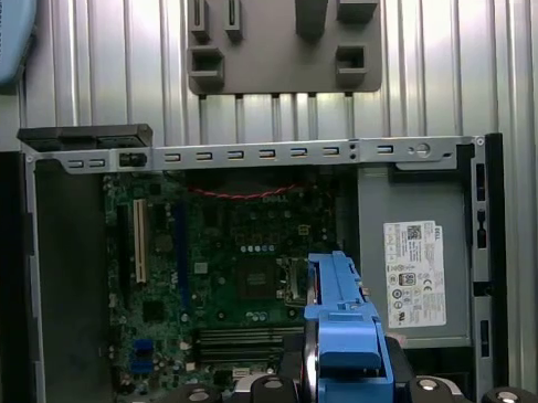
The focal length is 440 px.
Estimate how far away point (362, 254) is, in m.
0.32
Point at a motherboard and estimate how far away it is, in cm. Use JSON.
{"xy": [208, 263], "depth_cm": 46.0}
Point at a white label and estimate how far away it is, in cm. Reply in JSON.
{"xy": [412, 243], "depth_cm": 31.8}
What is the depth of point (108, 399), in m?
0.45
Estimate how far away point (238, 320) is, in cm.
46.1
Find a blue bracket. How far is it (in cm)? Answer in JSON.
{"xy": [356, 378], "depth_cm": 11.9}
